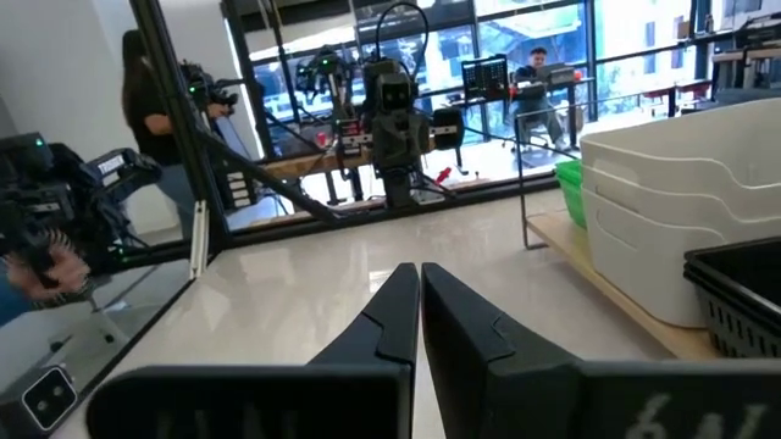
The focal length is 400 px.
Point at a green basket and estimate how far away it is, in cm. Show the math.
Location: (568, 168)
Edge pixels: (568, 162), (573, 221)
Size in the image = sqrt((573 - 568)^2 + (221 - 162)^2) = 59 px
True size ≈ 7.4 cm
Distance from the camera = focal length * true size / size in the image = 400 * 7.4 / 59 = 50.2 cm
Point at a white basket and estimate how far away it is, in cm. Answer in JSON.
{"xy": [687, 144], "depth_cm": 36.2}
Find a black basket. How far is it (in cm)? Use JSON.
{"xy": [734, 272], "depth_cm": 24.2}
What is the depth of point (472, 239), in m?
0.604
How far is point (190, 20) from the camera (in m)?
2.598
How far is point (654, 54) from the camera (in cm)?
315.9
